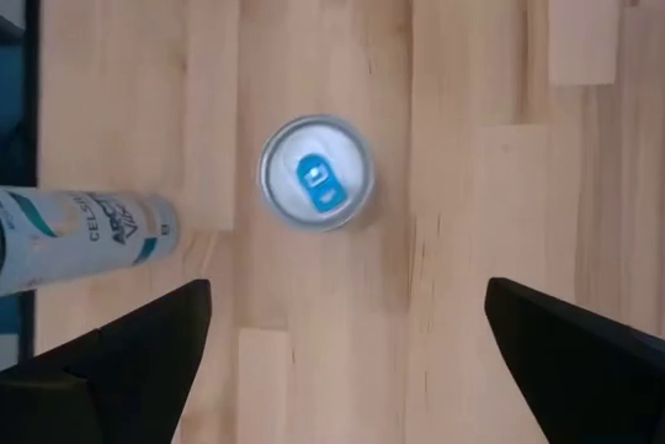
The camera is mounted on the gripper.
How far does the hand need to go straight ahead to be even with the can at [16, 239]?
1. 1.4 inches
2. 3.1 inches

2

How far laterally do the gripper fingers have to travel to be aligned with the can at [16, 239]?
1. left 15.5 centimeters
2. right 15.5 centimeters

1

